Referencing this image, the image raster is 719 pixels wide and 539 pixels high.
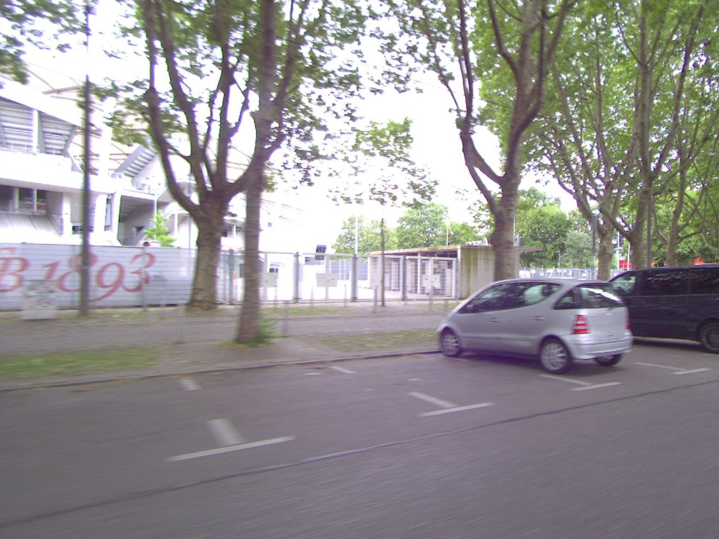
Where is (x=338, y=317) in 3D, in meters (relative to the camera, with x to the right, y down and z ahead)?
(-0.67, 1.52, 15.59)

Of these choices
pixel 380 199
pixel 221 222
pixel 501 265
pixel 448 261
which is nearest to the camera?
pixel 501 265

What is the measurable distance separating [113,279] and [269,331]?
13429mm

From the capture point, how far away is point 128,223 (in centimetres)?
8210

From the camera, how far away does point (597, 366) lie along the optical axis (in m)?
7.65

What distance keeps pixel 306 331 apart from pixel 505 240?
20.3 feet

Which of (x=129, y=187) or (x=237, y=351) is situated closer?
(x=237, y=351)

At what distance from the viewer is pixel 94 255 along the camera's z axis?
20435 mm

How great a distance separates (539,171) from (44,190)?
59.0 metres

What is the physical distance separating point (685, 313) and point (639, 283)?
4.32 ft

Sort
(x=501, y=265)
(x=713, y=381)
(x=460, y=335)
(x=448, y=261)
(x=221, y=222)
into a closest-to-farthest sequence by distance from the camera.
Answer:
(x=713, y=381), (x=460, y=335), (x=501, y=265), (x=221, y=222), (x=448, y=261)

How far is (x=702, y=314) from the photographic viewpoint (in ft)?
32.3

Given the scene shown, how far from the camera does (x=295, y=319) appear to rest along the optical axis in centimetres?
1504

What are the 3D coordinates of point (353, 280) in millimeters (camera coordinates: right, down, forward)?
(-308, 579, 25500)

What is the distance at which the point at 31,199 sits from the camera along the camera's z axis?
204 ft

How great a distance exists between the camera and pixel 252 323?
33.5ft

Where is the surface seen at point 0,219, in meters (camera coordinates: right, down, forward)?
(-39.29, -5.30, 54.74)

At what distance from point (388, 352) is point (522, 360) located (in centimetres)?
285

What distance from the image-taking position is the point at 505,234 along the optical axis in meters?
13.3

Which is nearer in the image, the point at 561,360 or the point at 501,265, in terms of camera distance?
the point at 561,360

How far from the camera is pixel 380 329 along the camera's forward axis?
1280cm

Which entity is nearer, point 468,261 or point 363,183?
point 363,183

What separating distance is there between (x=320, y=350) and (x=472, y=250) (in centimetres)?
2105
